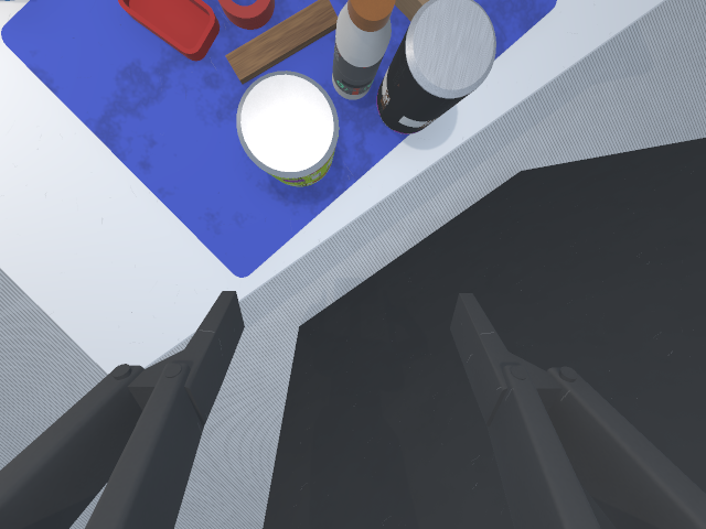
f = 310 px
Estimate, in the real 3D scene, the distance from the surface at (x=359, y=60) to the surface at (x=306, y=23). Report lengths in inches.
approximately 4 in
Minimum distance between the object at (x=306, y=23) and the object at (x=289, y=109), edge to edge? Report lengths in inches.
approximately 2 in
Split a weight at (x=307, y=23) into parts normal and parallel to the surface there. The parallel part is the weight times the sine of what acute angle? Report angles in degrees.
approximately 0 degrees
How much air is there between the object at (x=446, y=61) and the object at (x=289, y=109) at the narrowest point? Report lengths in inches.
approximately 2 in
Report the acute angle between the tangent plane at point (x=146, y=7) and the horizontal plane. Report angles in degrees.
approximately 0 degrees
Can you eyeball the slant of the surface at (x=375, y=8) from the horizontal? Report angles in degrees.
approximately 0 degrees
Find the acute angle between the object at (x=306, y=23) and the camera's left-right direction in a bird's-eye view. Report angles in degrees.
approximately 30 degrees
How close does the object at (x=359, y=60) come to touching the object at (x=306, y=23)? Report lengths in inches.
approximately 1 in
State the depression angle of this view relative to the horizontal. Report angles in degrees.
approximately 78 degrees
